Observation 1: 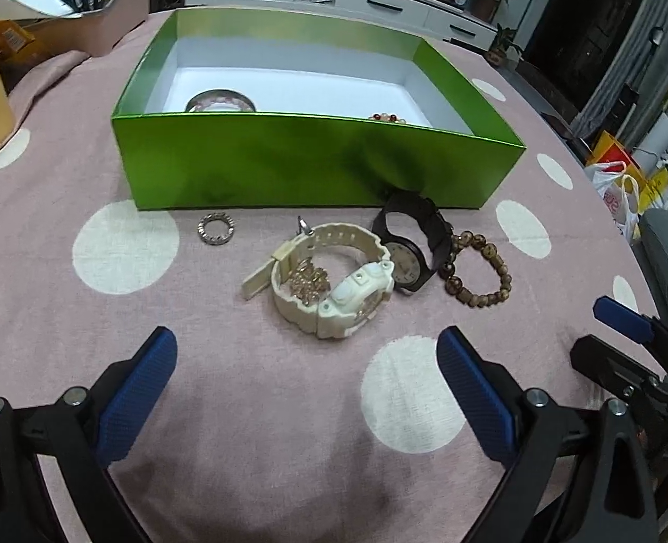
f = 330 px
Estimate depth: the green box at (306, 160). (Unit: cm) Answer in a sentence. It's about 17.8 cm away.
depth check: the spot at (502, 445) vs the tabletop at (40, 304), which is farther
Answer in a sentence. I think the tabletop at (40, 304).
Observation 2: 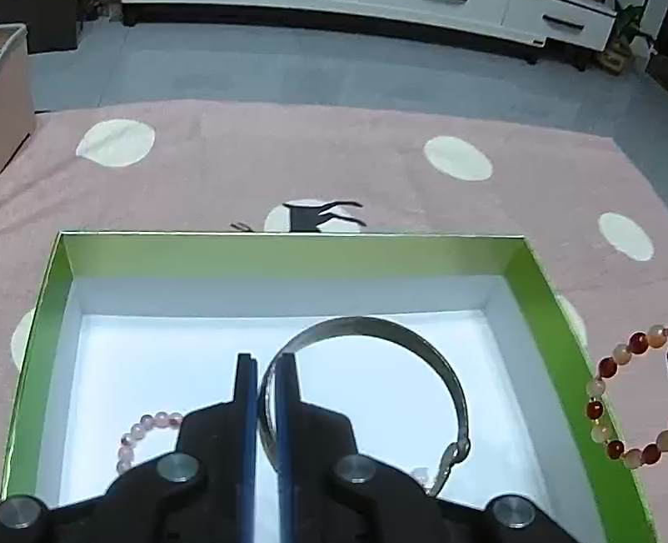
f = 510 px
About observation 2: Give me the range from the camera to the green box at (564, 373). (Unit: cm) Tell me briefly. 26.8 cm from the camera.
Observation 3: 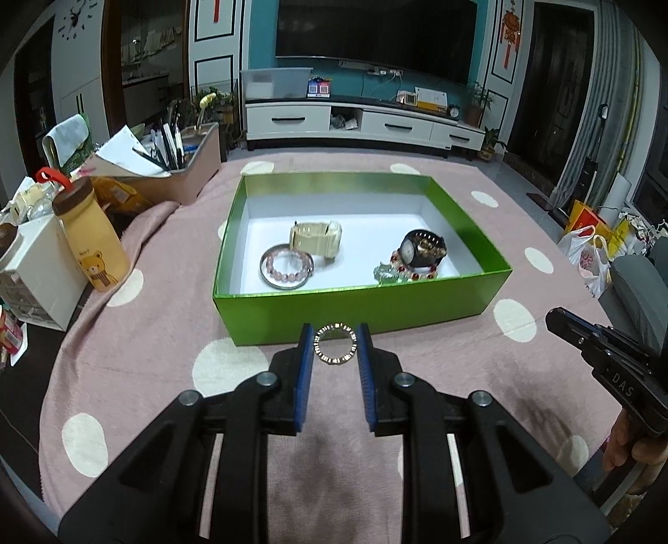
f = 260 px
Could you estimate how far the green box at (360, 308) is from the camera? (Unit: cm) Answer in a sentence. The depth is 20.3 cm.
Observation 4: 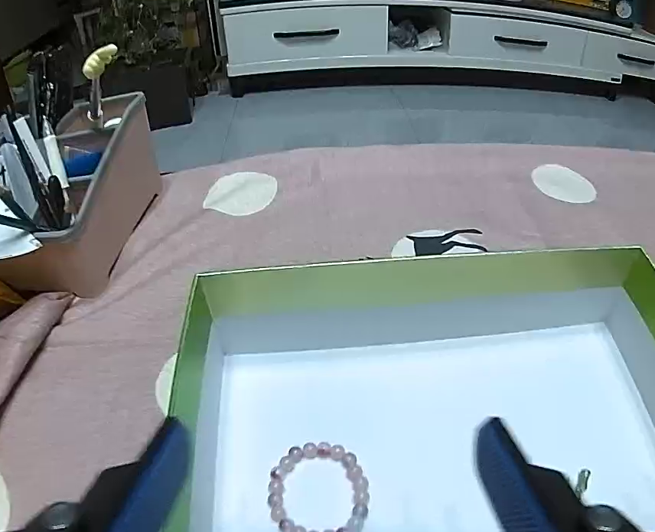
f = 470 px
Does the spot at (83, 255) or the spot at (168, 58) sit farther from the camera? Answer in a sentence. That would be the spot at (168, 58).
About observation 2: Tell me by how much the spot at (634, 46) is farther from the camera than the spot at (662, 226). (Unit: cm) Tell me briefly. Something like 178.1 cm.
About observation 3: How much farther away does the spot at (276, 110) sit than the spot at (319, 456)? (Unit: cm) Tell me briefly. Around 136.4 cm, I think.
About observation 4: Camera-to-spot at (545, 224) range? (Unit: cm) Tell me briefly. About 39.0 cm from the camera.
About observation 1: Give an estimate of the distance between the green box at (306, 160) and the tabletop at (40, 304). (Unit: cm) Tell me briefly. Roughly 18.3 cm.
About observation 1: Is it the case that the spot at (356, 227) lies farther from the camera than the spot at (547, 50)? no
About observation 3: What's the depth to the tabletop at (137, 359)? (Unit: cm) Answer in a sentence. That's 18.7 cm.
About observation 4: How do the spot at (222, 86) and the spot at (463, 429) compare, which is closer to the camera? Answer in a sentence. The spot at (463, 429) is nearer the lens.
